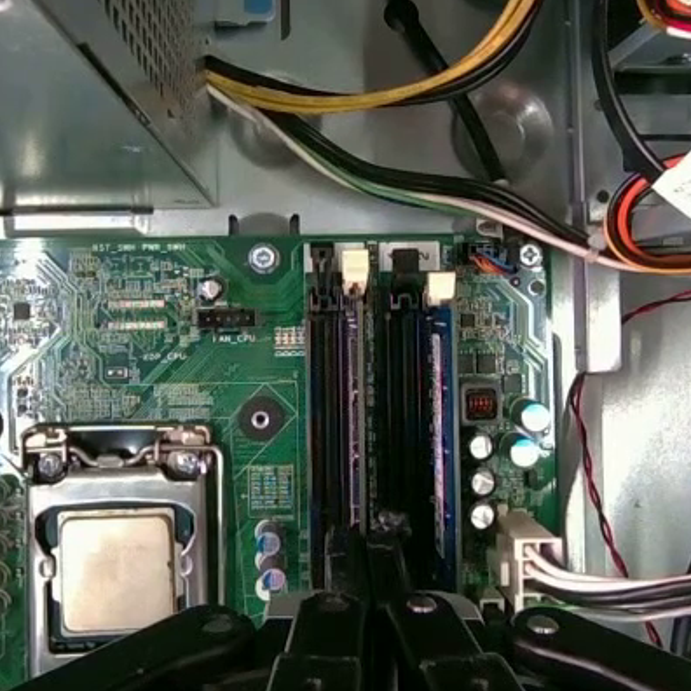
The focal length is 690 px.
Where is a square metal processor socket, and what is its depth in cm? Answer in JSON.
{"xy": [114, 580], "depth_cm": 17.8}
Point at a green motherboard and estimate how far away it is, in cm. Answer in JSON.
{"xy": [0, 419], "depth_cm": 18.3}
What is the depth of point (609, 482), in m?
0.203
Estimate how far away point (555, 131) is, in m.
0.201
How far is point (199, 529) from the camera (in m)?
0.180
